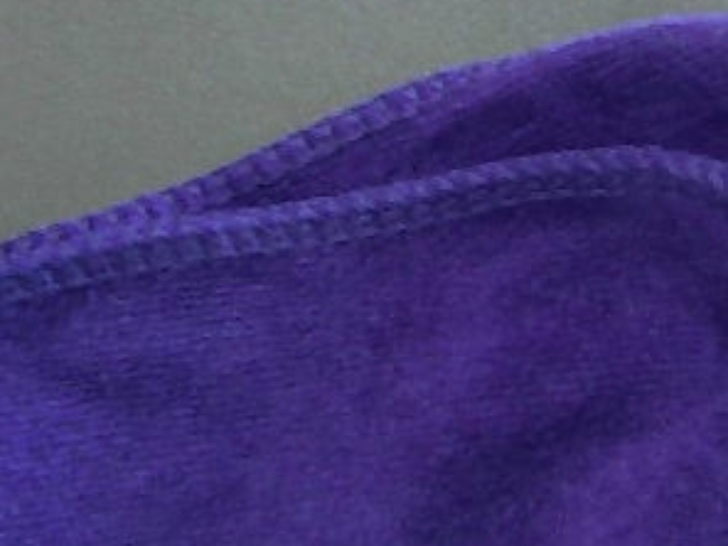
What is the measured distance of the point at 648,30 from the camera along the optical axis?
0.15 metres

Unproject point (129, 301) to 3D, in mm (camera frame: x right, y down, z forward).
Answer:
(-32, 4, 159)

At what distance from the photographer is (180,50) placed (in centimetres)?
16.8

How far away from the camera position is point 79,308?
0.523 feet

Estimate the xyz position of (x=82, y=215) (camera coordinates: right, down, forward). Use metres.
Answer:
(-0.039, -0.008, 0.164)

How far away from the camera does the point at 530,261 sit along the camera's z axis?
154mm

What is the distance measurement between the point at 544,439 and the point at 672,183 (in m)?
0.04

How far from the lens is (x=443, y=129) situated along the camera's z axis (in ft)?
0.52

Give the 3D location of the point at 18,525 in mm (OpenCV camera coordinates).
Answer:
(-46, 34, 159)

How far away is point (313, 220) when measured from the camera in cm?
15.6

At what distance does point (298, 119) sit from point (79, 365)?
4.5cm

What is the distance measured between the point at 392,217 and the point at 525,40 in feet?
0.10

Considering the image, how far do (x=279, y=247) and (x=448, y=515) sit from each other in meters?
0.04

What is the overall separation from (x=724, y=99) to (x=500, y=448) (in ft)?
0.18

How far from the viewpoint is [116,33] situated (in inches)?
6.67

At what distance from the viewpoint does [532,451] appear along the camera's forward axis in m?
0.15

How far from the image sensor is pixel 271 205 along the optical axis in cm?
15.9

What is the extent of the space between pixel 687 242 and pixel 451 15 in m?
0.05
